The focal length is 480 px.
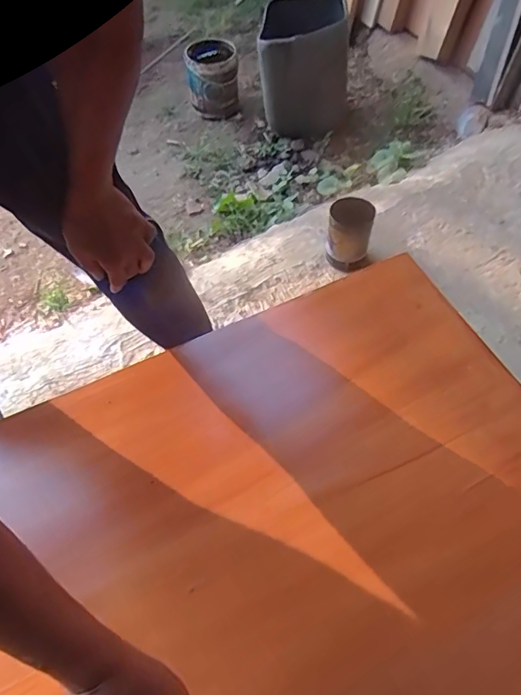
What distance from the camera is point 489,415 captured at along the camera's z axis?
0.59m

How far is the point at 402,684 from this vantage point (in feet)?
1.47

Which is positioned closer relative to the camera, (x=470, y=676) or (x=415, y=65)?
(x=470, y=676)

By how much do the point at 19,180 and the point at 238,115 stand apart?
1.32 m

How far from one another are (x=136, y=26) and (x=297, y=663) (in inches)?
23.76

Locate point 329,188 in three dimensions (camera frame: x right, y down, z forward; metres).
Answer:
(0.208, -0.480, 1.464)

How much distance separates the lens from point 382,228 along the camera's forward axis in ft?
4.05

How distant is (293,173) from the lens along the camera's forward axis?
1.55 m

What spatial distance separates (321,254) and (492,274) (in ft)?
1.33

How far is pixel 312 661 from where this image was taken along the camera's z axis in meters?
0.48

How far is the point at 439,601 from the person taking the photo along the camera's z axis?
19.32 inches

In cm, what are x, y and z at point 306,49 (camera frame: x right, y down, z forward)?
(13.8, -89.7, 145.6)

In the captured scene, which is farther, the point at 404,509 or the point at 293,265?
the point at 293,265

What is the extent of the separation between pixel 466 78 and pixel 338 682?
1694 millimetres

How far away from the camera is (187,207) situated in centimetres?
147.0

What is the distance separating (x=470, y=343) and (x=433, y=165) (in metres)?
0.89

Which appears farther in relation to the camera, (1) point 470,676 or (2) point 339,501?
(2) point 339,501

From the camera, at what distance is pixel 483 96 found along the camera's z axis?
150.9cm

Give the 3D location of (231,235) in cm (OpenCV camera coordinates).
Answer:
(-8.5, -32.5, 139.7)

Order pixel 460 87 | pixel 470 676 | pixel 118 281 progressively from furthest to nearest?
pixel 460 87
pixel 118 281
pixel 470 676

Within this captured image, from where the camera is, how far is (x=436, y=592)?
0.50m

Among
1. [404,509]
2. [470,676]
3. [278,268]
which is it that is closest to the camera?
[470,676]

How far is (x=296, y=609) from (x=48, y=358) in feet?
2.74
